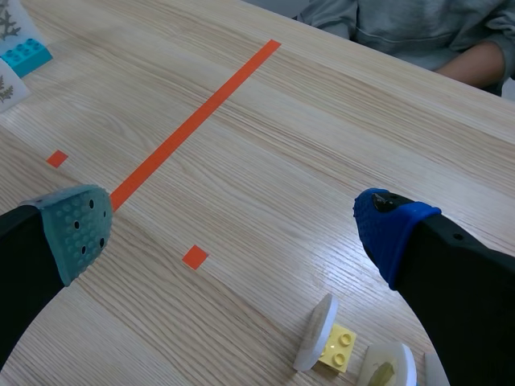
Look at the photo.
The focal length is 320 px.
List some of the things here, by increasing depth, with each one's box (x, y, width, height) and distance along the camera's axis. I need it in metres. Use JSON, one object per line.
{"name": "white round disc", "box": [293, 294, 45, 78], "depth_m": 0.218}
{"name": "yellow toy brick", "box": [319, 324, 37, 48], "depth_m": 0.254}
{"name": "orange tape strip", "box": [183, 245, 25, 25], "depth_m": 0.314}
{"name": "orange tape strip", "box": [110, 40, 171, 171], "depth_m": 0.353}
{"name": "orange tape strip", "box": [47, 150, 21, 18], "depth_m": 0.375}
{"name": "white card with plant", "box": [0, 60, 30, 53], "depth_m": 0.411}
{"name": "blue toy brick", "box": [0, 39, 52, 39], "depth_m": 0.440}

